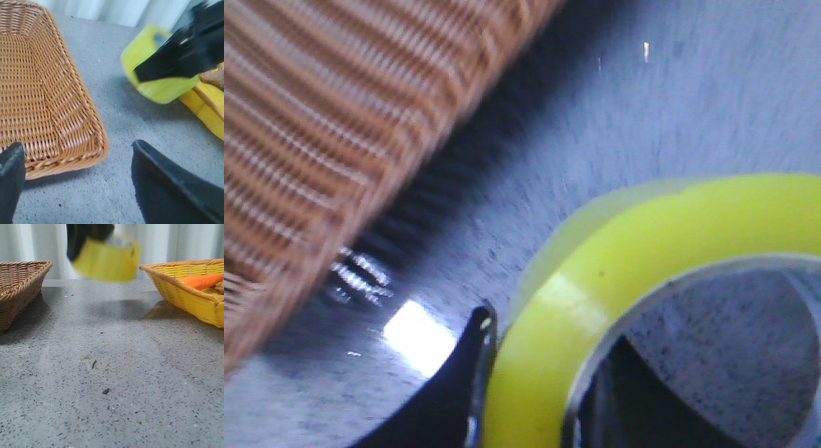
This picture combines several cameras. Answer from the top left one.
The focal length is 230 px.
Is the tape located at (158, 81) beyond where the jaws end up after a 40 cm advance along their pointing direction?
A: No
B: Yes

A

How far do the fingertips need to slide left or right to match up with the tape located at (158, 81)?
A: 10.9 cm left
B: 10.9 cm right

B

